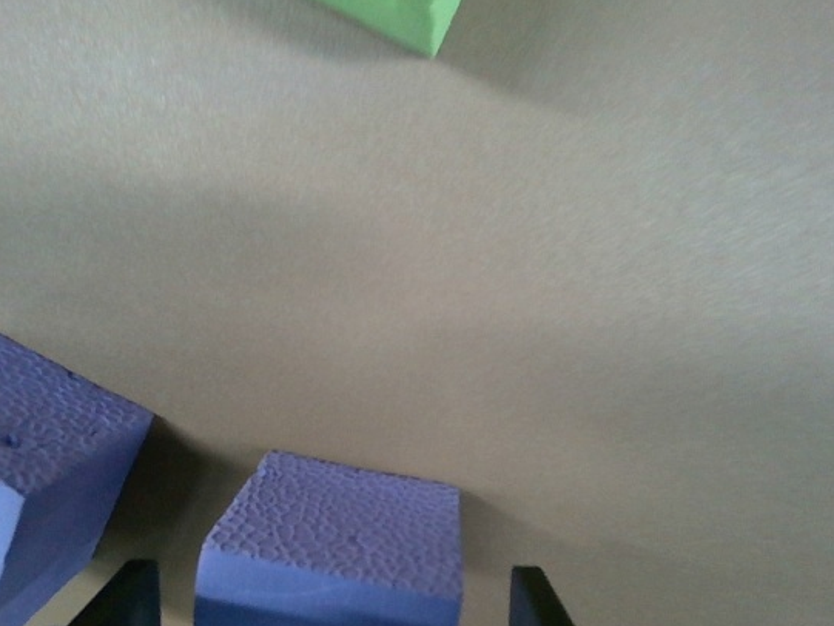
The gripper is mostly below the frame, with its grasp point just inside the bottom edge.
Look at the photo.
Are my fingertips within 0.4 metres of the green block @ (415, 20)?
Answer:
yes
Estimate depth: the purple block @ (326, 617). Reply in plain English.
Answer:
The depth is 0.131 metres.
